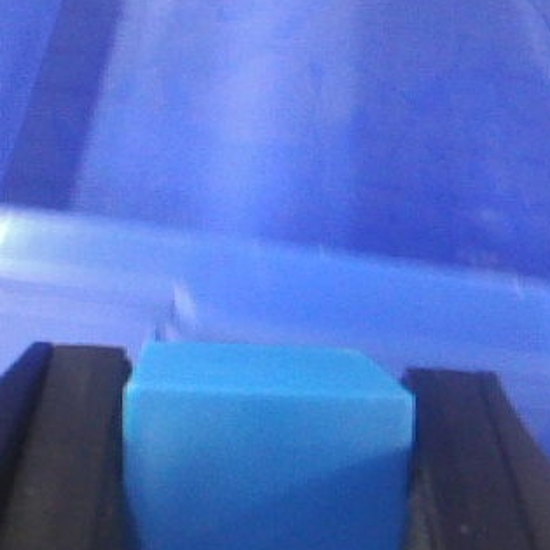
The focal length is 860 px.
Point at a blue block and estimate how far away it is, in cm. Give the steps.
Position in the image: (268, 453)
Edge pixels: (129, 507), (401, 519)
Span in the image = sqrt((401 - 129)^2 + (519 - 507)^2) = 272 px
True span: about 3.2 cm
Distance from the camera = focal length * true span / span in the image = 860 * 3.2 / 272 = 10.1 cm
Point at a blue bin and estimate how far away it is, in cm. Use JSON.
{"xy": [472, 112], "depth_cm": 47.8}
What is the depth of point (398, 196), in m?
0.437
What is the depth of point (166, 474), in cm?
9.9
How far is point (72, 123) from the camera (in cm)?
43.8
